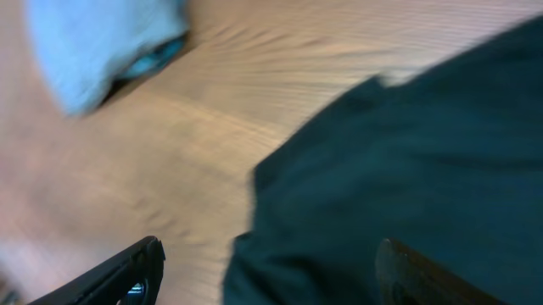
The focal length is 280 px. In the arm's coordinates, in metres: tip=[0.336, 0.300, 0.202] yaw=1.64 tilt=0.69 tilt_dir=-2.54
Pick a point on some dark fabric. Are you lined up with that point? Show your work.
Dark fabric: at (410, 166)
Where the gripper would land if lowered straight down: (347, 213)
Offset right in the picture ≈ 0.060 m
Offset up in the picture ≈ 0.048 m
Picture right, in the arm's axes = (cos(yaw), sin(yaw)) = (cos(1.64), sin(1.64)) = (-0.069, 0.998)
Picture up, in the arm's axes = (-sin(yaw), cos(yaw)) = (-0.998, -0.069)
Move = offset right × picture right + offset up × picture up = 0.060 × (-0.069, 0.998) + 0.048 × (-0.998, -0.069) = (-0.052, 0.057) m
Target = tip + move = (0.336, 0.300) + (-0.052, 0.057) = (0.284, 0.357) m
Distance to move = √((-0.052)² + 0.057²) = 0.077 m
Lined up (within 0.02 m)? 0.077 ≥ 0.02, so no
